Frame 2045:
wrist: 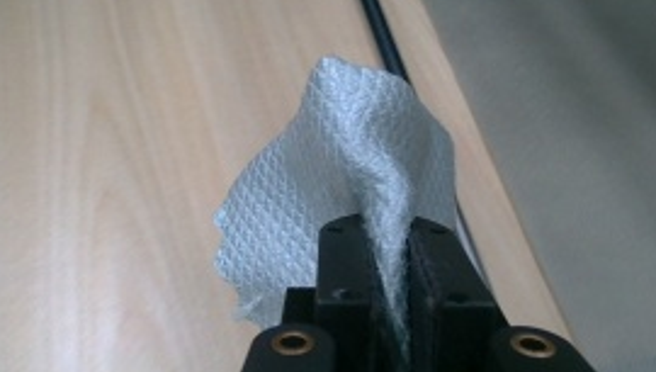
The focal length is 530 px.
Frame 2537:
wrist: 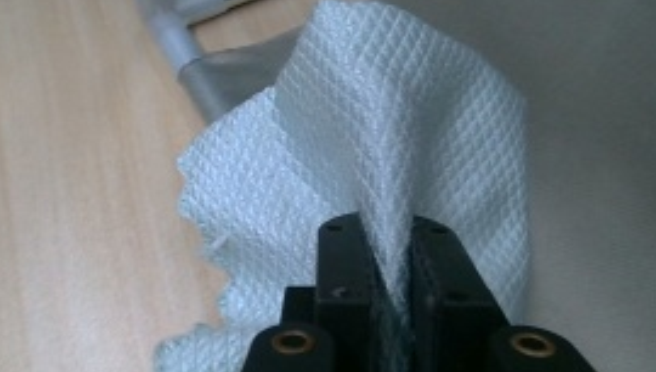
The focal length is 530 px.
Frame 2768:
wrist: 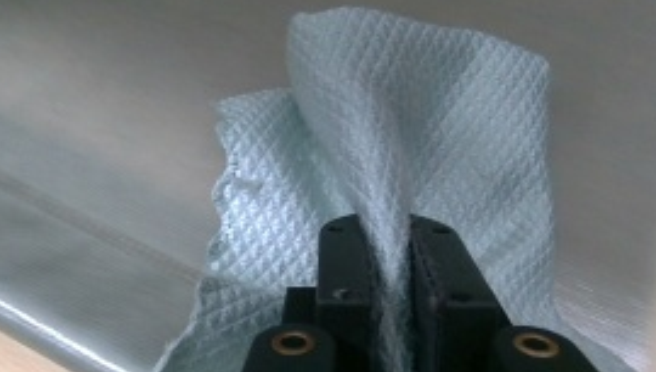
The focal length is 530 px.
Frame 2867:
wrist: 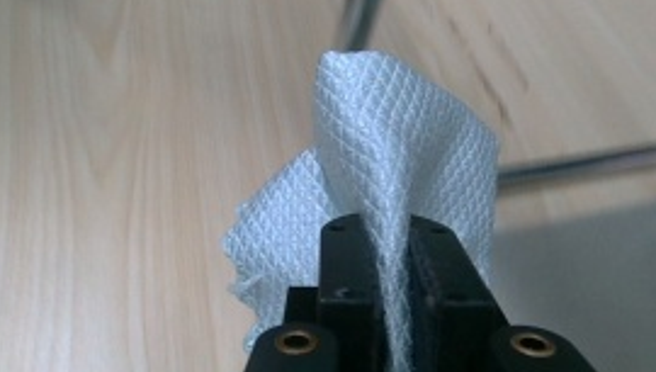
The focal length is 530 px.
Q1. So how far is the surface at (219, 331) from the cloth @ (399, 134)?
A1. 11.1 centimeters

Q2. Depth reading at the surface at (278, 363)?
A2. 6.4 centimeters

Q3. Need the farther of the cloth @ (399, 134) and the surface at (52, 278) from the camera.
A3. the surface at (52, 278)

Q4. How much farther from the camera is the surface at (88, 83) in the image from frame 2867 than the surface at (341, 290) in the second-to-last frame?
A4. 16.9 centimeters

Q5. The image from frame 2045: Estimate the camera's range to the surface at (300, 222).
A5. 11.3 centimeters

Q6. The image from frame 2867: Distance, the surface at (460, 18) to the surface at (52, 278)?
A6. 26.7 centimeters

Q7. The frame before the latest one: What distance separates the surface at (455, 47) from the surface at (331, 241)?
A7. 8.4 centimeters

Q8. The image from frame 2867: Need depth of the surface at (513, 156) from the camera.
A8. 26.0 centimeters

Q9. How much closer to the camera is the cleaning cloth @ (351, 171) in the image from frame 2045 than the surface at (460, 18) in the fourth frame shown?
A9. 23.4 centimeters

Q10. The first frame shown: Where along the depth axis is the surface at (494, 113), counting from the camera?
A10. 20.3 centimeters

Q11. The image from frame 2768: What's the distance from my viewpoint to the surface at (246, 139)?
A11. 12.5 centimeters

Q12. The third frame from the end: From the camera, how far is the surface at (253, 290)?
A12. 10.0 centimeters

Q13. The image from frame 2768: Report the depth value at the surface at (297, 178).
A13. 11.9 centimeters

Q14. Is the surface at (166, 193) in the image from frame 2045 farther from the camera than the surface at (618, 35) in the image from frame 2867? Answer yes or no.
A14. no

